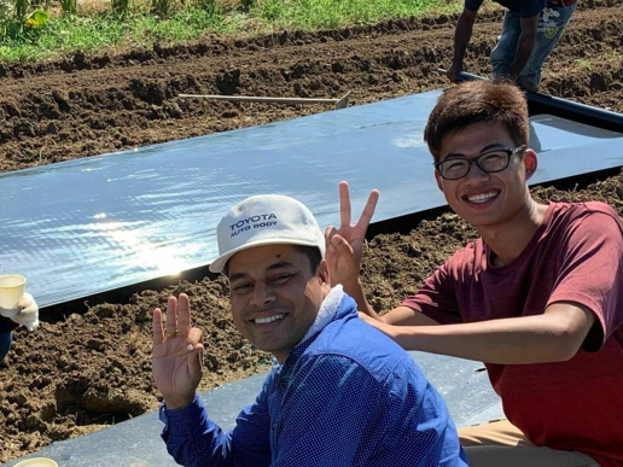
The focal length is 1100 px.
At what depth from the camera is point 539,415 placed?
275 centimetres

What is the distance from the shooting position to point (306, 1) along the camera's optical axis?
37.8 feet

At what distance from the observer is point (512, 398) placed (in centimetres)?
279

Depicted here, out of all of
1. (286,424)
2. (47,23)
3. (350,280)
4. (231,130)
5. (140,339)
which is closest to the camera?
(286,424)

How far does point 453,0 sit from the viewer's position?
1235cm

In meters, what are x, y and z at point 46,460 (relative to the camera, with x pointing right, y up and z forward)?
(-0.55, -0.47, 2.22)

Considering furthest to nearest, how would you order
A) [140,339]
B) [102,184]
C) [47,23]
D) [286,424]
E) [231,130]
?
[47,23], [231,130], [102,184], [140,339], [286,424]

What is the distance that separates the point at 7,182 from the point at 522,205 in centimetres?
322

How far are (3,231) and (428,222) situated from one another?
6.97 ft

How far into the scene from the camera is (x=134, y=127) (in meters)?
7.06

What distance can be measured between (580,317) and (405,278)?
9.05 ft

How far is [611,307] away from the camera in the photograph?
2.39 meters

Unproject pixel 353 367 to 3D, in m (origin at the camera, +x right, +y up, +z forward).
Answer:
(0.07, -0.24, 1.93)

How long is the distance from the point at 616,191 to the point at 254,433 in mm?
4294

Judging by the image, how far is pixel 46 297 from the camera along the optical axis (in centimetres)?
427

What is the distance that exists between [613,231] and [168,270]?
8.03ft

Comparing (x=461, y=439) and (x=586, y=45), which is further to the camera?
(x=586, y=45)

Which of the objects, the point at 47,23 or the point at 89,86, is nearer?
the point at 89,86

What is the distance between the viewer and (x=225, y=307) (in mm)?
4621

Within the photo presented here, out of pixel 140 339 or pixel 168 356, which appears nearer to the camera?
pixel 168 356

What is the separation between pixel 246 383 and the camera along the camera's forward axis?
3.69 metres

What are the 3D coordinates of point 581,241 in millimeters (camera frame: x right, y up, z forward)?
(596, -21, 2503)

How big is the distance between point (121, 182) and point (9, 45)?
4.07 meters
